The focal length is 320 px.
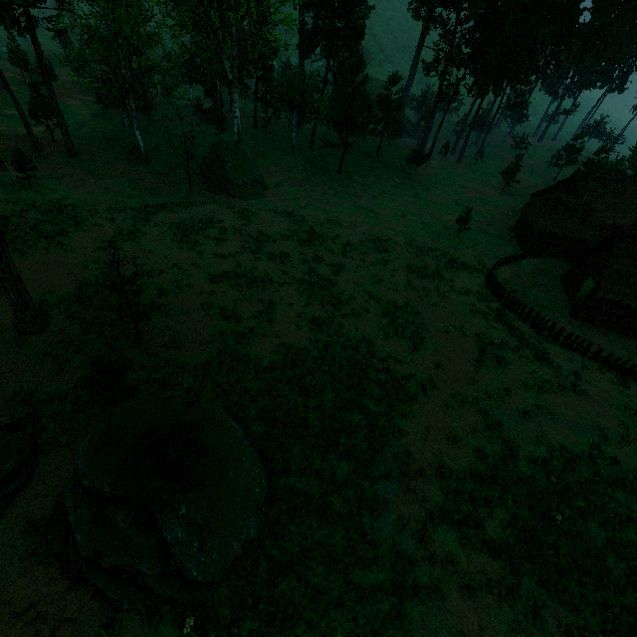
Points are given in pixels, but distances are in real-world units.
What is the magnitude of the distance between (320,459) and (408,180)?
49.2 meters

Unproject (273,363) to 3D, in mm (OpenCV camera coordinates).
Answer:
(-2748, 2748, 19328)

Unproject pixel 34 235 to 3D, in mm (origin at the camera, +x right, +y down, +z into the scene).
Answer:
(-22082, -6458, 24750)

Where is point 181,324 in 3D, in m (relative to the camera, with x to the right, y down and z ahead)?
(-8.82, 0.42, 20.53)

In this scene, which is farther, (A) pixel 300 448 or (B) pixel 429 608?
(A) pixel 300 448

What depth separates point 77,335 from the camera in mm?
18625

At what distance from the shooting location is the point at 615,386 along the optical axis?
20.2 metres

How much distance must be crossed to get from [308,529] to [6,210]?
110 ft

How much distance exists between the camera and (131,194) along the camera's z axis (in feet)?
115

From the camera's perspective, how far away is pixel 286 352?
2028 centimetres

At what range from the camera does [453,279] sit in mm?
30438

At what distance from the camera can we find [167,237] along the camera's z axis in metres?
28.3

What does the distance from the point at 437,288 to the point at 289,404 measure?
1853 centimetres

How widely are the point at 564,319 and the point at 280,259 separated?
2809 cm

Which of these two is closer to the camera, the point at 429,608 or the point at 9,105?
the point at 429,608

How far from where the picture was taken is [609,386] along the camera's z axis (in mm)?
20109

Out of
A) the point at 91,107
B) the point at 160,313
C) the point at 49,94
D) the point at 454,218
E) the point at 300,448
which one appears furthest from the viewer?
the point at 91,107

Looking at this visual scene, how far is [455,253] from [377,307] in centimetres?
1617

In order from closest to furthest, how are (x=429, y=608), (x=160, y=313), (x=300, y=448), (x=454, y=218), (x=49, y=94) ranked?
(x=429, y=608) → (x=300, y=448) → (x=160, y=313) → (x=49, y=94) → (x=454, y=218)

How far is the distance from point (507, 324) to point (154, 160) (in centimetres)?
4361

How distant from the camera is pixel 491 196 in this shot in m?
51.7

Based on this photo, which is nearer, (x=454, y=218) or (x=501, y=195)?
(x=454, y=218)

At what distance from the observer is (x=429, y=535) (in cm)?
1348
